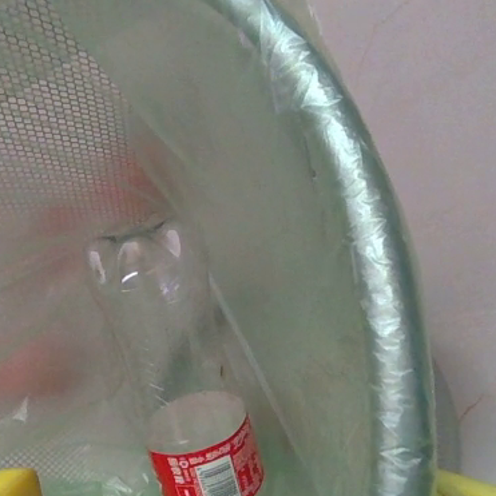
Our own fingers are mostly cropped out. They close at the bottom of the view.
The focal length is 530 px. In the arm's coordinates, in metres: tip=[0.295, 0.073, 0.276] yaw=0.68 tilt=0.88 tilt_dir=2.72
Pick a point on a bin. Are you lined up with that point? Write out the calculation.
Bin: pixel (20, 119)
Going straight down, the gripper lands at: (431, 476)
Offset right in the picture ≈ -0.112 m
Offset up in the picture ≈ 0.140 m
Picture right, in the arm's axes = (cos(yaw), sin(yaw)) = (cos(0.68), sin(0.68)) = (0.778, 0.629)
Picture up, in the arm's axes = (-sin(yaw), cos(yaw)) = (-0.629, 0.778)
Move = offset right × picture right + offset up × picture up = -0.112 × (0.778, 0.629) + 0.140 × (-0.629, 0.778) = (-0.175, 0.038) m
Goal = tip + move = (0.295, 0.073) + (-0.175, 0.038) = (0.120, 0.111) m
Length of the move = √((-0.175)² + 0.038²) = 0.179 m
Lined up (within 0.02 m)? 0.179 ≥ 0.02, so no
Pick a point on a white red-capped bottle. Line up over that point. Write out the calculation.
White red-capped bottle: pixel (151, 274)
Going straight down, the gripper lands at: (431, 476)
Offset right in the picture ≈ -0.103 m
Offset up in the picture ≈ 0.097 m
Picture right, in the arm's axes = (cos(yaw), sin(yaw)) = (cos(0.68), sin(0.68)) = (0.778, 0.629)
Picture up, in the arm's axes = (-sin(yaw), cos(yaw)) = (-0.629, 0.778)
Move = offset right × picture right + offset up × picture up = -0.103 × (0.778, 0.629) + 0.097 × (-0.629, 0.778) = (-0.141, 0.011) m
Goal = tip + move = (0.295, 0.073) + (-0.141, 0.011) = (0.154, 0.084) m
Length of the move = √((-0.141)² + 0.011²) = 0.141 m
Lined up to begin with (within 0.02 m)? 0.141 ≥ 0.02, so no
